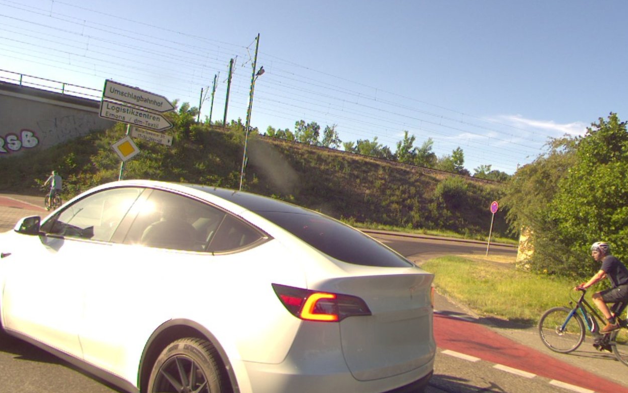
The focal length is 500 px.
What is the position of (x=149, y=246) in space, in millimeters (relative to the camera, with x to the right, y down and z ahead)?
(-1123, 338, 3621)

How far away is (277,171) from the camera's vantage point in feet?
137

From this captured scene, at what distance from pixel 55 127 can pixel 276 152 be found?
16430 millimetres

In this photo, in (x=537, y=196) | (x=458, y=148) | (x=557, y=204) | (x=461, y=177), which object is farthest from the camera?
(x=458, y=148)

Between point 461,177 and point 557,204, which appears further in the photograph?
point 461,177

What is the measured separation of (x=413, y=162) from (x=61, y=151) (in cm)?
3967

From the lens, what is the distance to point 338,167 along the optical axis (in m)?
46.0

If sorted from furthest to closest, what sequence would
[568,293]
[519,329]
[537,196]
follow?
1. [537,196]
2. [568,293]
3. [519,329]

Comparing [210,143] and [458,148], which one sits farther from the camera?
[458,148]

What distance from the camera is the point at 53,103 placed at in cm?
3993

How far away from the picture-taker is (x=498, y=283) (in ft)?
49.1

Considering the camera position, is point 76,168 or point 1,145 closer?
point 76,168

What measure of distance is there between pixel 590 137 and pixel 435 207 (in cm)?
2935

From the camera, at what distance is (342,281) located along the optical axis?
2738 mm

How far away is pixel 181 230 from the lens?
12.5 ft

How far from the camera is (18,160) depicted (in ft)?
130

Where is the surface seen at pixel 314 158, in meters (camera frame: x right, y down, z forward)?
(0.16, -3.25, 45.83)

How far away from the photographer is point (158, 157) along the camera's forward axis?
120ft

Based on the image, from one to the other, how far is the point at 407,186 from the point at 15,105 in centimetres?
3171

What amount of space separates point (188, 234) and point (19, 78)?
41.5m

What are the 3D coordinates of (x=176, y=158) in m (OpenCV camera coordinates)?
(-9.71, -2.56, 37.77)

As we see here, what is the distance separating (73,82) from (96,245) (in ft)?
23.9

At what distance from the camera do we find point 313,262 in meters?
2.88
